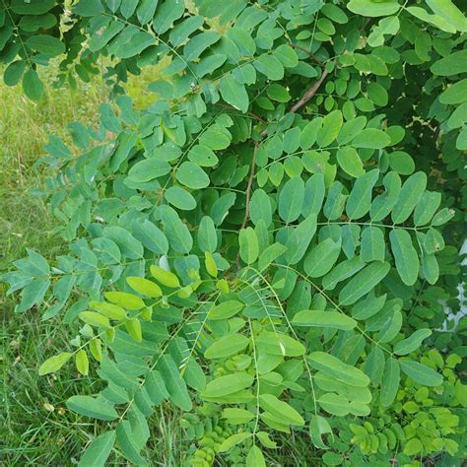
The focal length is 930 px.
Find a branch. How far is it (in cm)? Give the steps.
Location: (249, 186)
Edges: (243, 228), (256, 143)
Apparent size = sqrt((256 - 243)**2 + (228 - 143)**2) = 86 px
True size ~ 7.4 cm
Depth = focal length * true size / apparent size = 930 * 7.4 / 86 = 80.0 cm
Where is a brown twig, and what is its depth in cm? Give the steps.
Location: (308, 93)
Edges: (291, 112), (328, 72)
Apparent size = sqrt((328 - 291)**2 + (112 - 72)**2) = 54 px
True size ~ 5.0 cm
Depth = focal length * true size / apparent size = 930 * 5.0 / 54 = 86.1 cm
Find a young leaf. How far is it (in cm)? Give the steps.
Location: (338, 369)
Edges: (309, 355), (368, 383)
Apparent size = sqrt((368 - 309)**2 + (383 - 355)**2) = 65 px
True size ~ 4.5 cm
Depth = focal length * true size / apparent size = 930 * 4.5 / 65 = 64.4 cm
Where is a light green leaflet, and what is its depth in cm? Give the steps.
Location: (323, 319)
Edges: (294, 316), (356, 322)
Apparent size = sqrt((356 - 294)**2 + (322 - 316)**2) = 62 px
True size ~ 4.3 cm
Depth = focal length * true size / apparent size = 930 * 4.3 / 62 = 64.5 cm
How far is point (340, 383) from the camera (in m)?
0.650
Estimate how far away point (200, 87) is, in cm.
77.3
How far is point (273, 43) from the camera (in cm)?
79.3
